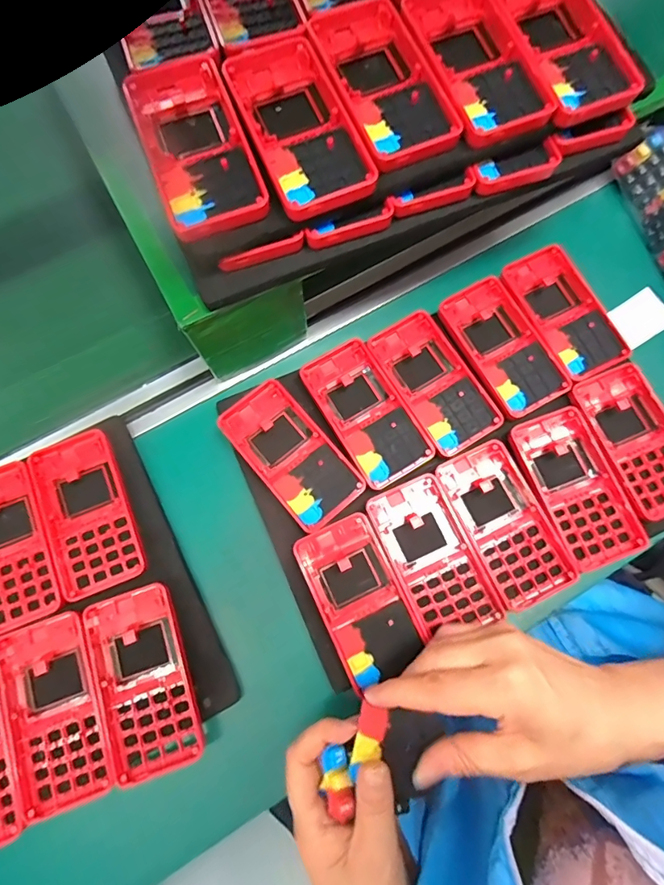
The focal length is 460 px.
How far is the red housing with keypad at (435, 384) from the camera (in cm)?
39.0
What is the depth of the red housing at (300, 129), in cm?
30.3
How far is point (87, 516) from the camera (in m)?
0.35
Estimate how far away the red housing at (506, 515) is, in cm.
36.0
